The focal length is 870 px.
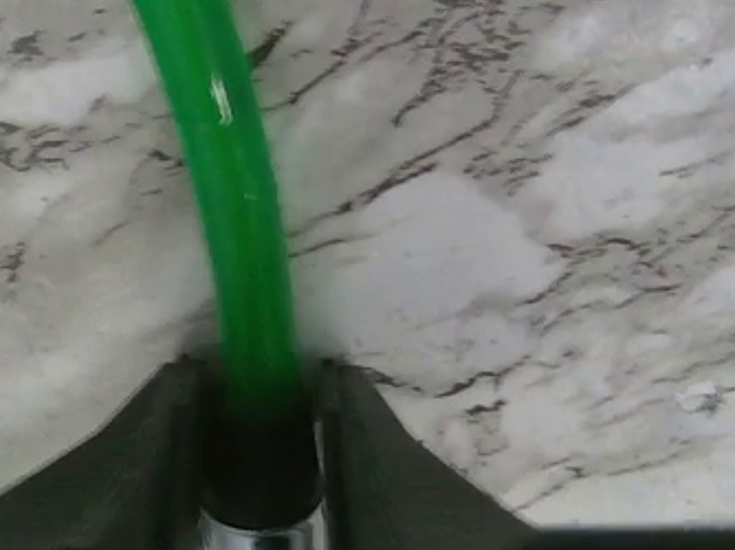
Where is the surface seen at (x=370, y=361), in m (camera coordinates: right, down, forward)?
(0.000, 0.015, 0.151)

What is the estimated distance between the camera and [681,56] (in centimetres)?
12.8

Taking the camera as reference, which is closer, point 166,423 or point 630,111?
point 166,423

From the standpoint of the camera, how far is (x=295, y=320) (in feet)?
0.479

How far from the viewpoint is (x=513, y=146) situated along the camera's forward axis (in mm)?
133

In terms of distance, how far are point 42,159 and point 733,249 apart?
4.38 inches

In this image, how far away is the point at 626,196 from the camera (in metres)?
0.139

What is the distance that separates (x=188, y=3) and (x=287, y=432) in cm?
7.0

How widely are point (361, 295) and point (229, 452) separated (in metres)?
0.034

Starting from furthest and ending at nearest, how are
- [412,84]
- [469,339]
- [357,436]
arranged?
[469,339] → [412,84] → [357,436]

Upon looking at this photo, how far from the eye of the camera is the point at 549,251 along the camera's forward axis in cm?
14.3

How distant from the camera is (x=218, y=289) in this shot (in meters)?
0.135

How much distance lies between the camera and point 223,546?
0.146 m

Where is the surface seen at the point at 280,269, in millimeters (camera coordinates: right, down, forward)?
(-14, -1, 134)

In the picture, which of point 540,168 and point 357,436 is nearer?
point 357,436

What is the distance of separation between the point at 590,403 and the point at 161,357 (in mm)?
77

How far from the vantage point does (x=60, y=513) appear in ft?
0.260

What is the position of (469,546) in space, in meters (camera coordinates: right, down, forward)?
(0.008, 0.022, 0.072)

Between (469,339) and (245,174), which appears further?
(469,339)

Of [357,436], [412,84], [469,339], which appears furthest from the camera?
[469,339]

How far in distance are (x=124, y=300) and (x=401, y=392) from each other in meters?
0.051

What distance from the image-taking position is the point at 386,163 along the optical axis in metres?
0.133

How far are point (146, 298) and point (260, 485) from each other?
3.7cm
